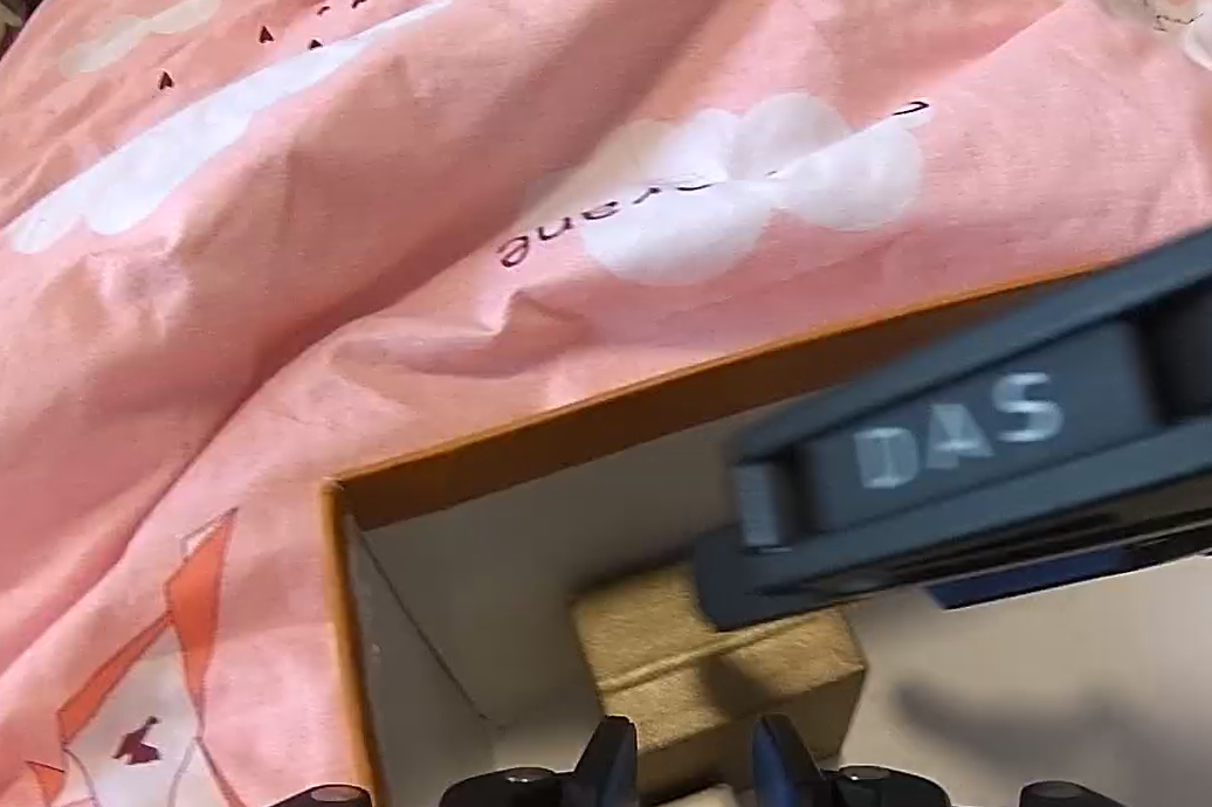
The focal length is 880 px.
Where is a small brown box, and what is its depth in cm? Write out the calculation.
Pixel: (691, 685)
Edges: (606, 712), (849, 625)
Apparent span = √((849 − 606)² + (712 − 625)²) = 258 px
Physical span ≈ 5.6 cm
Depth = focal length × physical span ÷ apparent span = 880 × 5.6 ÷ 258 = 19.1 cm
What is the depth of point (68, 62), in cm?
46.8
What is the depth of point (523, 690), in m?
0.236
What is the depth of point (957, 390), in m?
0.085
